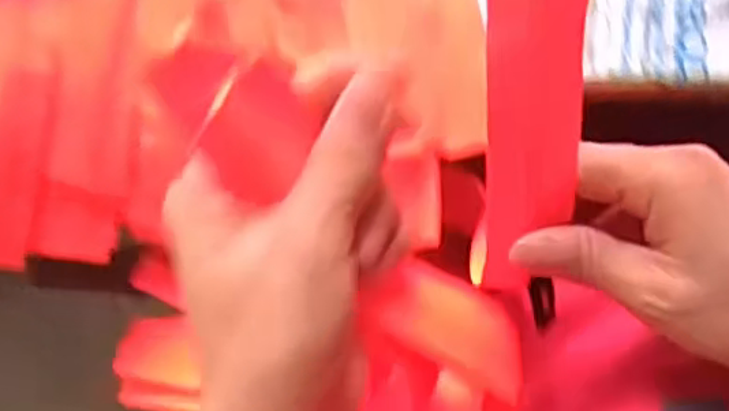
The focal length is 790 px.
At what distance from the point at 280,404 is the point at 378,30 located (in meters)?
0.21

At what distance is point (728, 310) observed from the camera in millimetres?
259

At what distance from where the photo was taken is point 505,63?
26.7 cm

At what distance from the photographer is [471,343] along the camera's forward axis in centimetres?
30.2

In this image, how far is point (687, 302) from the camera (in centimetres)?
26.4

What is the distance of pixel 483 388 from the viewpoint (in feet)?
0.99

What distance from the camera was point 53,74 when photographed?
38.1 centimetres

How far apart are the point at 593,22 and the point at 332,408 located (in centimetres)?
22.8

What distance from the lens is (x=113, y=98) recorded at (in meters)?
0.39

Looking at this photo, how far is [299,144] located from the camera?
25.6cm

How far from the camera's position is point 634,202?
27.5cm

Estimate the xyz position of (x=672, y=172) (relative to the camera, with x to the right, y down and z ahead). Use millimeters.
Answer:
(109, -12, 267)

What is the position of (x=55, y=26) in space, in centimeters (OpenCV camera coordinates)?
(-12.8, -7.4, 38.2)

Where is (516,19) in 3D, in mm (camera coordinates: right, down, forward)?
(51, -59, 261)

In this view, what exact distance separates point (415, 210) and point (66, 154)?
15.9 centimetres

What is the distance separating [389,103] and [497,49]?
44 mm

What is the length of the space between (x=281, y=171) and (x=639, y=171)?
0.12 meters
